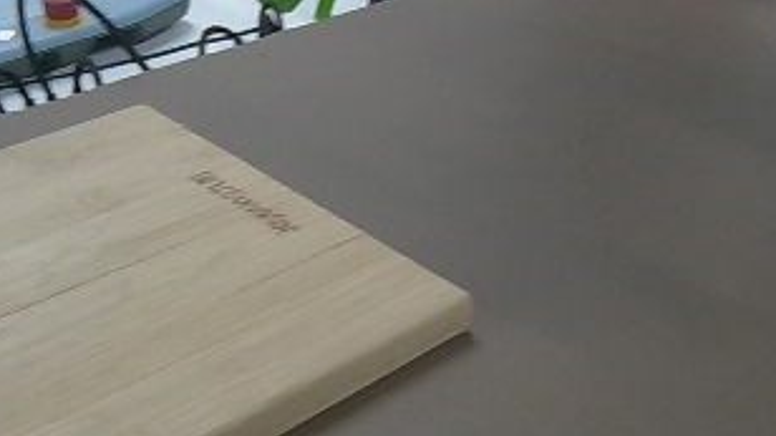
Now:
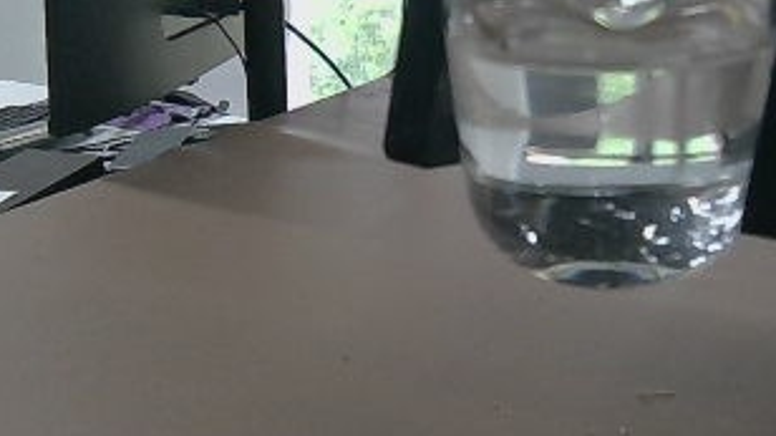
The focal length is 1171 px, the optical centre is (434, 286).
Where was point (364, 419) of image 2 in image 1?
out of view
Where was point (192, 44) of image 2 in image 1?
out of view
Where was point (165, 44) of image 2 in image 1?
out of view
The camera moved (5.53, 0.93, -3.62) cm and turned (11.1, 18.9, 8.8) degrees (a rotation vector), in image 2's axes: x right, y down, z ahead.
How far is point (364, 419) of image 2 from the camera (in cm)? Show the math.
Match in image 1: out of view, so can't triangulate
Depth ~ 58.5 cm
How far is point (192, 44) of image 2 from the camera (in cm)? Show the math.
Match in image 1: out of view, so can't triangulate
Depth ~ 117.1 cm
